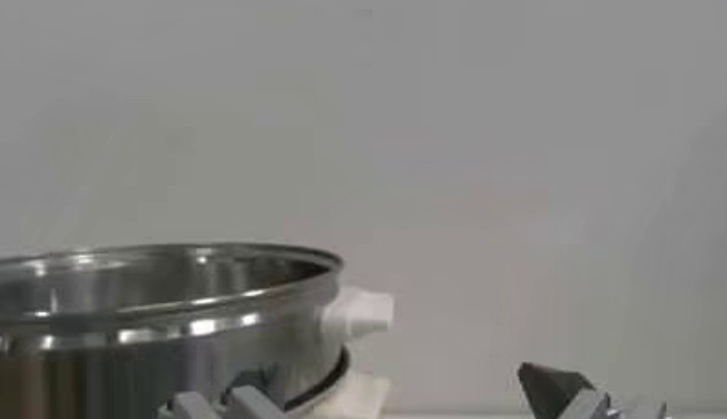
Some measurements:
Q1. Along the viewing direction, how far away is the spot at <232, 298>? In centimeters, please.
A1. 32.5 cm

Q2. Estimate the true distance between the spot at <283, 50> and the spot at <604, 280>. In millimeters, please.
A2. 443 mm

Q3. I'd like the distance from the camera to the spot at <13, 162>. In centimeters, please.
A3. 71.3 cm

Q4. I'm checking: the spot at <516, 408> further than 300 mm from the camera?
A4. Yes

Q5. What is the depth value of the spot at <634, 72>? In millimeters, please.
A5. 644 mm

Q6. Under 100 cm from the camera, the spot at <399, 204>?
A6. Yes

